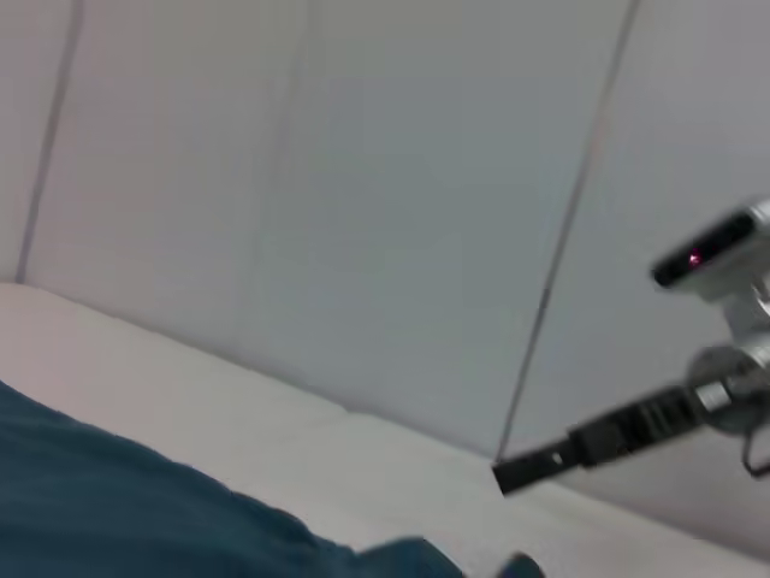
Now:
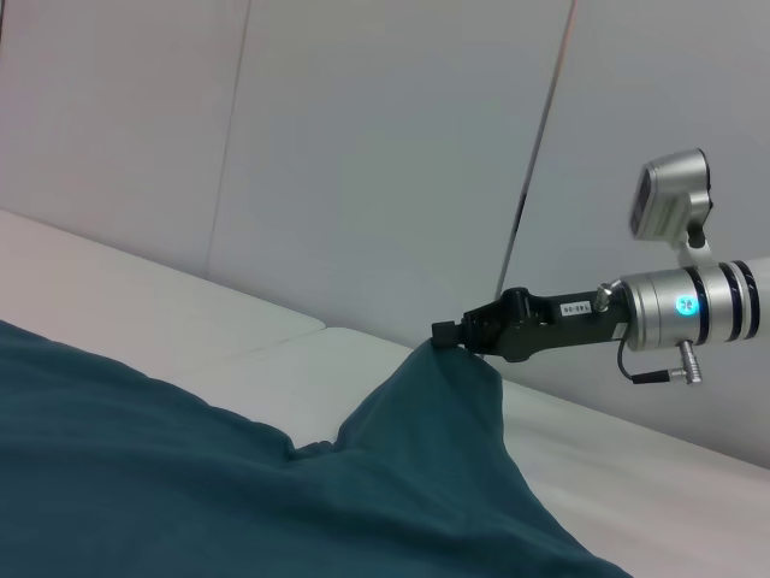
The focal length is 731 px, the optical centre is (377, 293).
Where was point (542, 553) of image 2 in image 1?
out of view
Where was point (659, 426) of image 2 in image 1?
[684, 530]
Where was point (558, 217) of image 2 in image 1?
[580, 313]
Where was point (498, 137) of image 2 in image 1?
[521, 234]
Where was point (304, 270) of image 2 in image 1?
[328, 356]
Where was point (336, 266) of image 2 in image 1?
[359, 353]
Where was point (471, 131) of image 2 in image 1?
[494, 227]
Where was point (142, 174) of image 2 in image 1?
[176, 258]
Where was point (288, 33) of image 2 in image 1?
[322, 131]
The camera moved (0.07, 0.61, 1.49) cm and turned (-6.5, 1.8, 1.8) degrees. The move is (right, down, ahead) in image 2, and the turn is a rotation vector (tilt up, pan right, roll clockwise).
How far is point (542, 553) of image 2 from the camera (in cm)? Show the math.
Same point in image 1: out of view, so can't triangulate
Depth by eye ≈ 42.2 cm
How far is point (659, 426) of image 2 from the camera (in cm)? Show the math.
Same point in image 1: (684, 530)
Lens distortion: small
Without the rotation = (684, 530) rotated by (6.5, -1.8, -1.8) degrees = (655, 430)
Disparity in x = 655 - 659 = -4 px, too small to triangulate
Depth by eye ≈ 78.9 cm
